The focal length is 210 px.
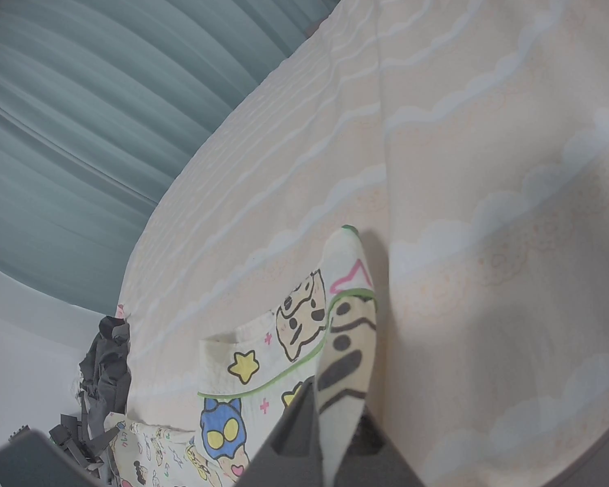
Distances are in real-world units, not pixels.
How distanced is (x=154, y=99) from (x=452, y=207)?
1383 mm

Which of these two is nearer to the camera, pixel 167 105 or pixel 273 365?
pixel 273 365

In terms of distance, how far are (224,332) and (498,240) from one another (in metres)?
0.184

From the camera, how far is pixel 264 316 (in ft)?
0.435

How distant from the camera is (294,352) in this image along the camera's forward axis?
97 mm

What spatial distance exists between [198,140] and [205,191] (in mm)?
965

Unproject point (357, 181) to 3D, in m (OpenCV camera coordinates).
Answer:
(0.033, -0.040, 0.130)

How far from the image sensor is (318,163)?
0.173 m

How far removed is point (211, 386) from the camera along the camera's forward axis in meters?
0.110

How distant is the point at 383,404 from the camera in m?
0.067

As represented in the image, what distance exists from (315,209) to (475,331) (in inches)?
4.71

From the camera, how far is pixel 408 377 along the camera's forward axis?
65mm

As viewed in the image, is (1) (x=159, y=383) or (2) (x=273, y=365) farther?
(1) (x=159, y=383)

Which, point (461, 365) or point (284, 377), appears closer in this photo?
point (461, 365)

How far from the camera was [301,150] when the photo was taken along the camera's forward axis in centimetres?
20.5

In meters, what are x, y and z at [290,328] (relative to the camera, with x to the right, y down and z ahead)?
(-0.008, 0.044, 0.106)

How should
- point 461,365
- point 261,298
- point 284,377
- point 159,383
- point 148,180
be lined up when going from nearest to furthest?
1. point 461,365
2. point 284,377
3. point 261,298
4. point 159,383
5. point 148,180

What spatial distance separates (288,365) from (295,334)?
0.016m

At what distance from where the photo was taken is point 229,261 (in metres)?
0.200

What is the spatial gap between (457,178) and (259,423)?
0.526 feet

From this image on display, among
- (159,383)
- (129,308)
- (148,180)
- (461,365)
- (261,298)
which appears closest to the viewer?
(461,365)

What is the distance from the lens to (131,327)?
0.447 m

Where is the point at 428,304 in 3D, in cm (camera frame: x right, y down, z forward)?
(4.9, 2.3, 7.2)
